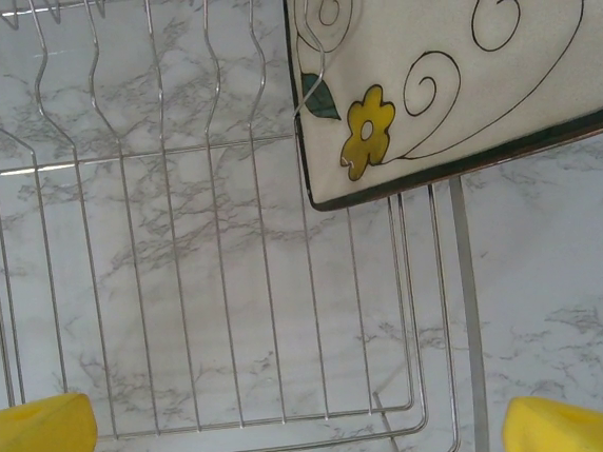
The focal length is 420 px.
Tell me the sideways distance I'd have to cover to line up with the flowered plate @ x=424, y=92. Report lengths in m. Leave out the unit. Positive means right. 0.054
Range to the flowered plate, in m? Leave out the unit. 0.179
